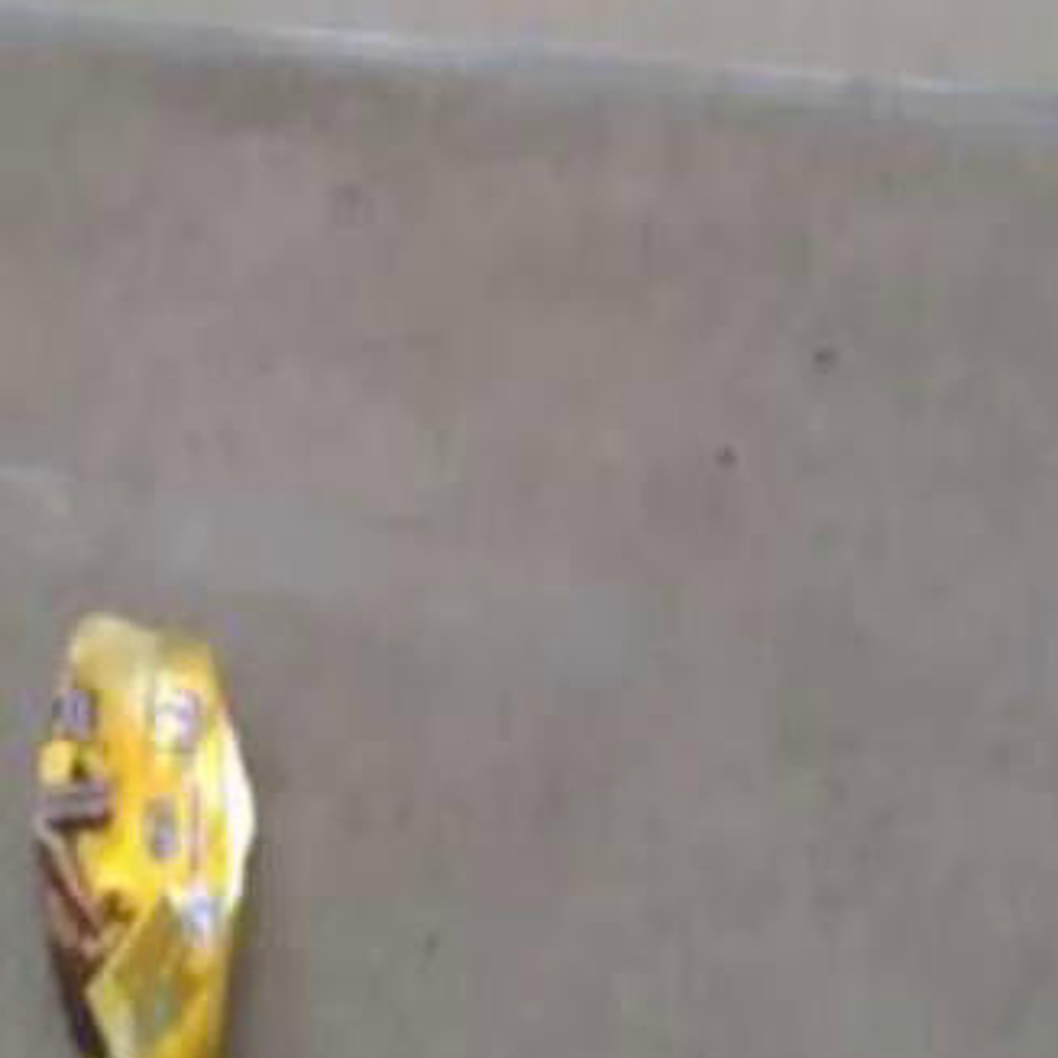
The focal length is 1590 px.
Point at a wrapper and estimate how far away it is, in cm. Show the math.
Location: (143, 891)
Edge pixels: (46, 918), (244, 918)
Span in the image = 244 − 46 = 198 px
Physical span ≈ 6.8 cm
Distance from the camera = focal length × physical span / span in the image = 1590 × 6.8 / 198 = 54.6 cm
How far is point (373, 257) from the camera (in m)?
0.915
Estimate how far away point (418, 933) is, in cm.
55.5
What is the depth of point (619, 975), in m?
0.540
